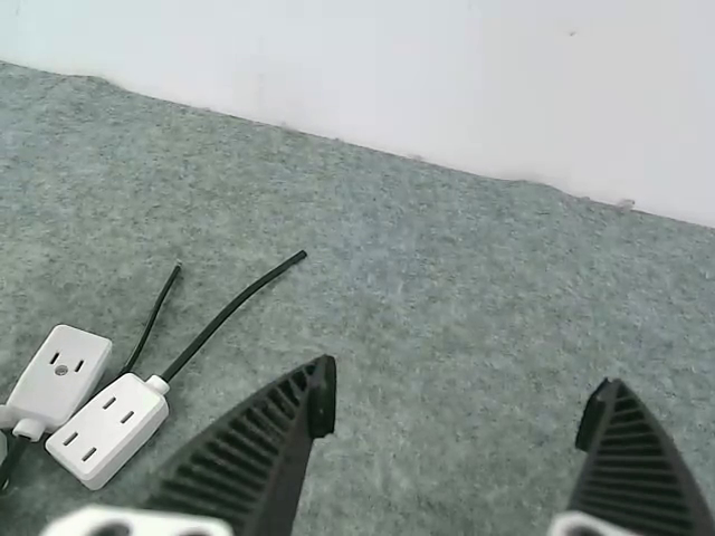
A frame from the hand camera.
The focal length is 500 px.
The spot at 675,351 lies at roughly 35.3 centimeters from the camera.
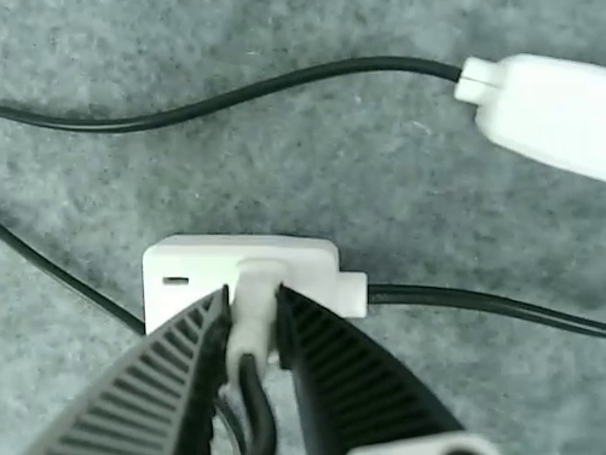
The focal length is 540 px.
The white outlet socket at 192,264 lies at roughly 14.2 centimeters from the camera.
